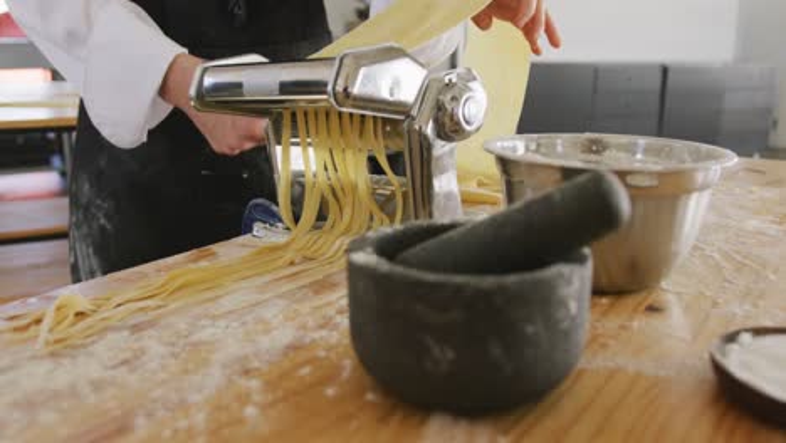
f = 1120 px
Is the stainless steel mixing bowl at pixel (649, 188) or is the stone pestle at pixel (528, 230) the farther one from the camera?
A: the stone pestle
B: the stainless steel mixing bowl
B: the stainless steel mixing bowl
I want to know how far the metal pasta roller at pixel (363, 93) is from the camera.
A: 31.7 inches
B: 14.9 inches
A: 31.7 inches
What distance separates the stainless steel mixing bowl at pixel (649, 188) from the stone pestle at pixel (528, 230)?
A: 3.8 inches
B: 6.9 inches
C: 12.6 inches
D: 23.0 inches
B: 6.9 inches
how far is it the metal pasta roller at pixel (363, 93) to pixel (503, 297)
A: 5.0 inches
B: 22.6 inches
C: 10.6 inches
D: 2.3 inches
C: 10.6 inches
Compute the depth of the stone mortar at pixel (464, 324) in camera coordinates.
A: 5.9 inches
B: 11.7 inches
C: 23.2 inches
C: 23.2 inches
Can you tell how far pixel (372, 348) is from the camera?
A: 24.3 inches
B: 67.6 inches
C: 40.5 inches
A: 24.3 inches
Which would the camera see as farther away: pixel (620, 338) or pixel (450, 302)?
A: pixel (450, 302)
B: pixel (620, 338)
B: pixel (620, 338)
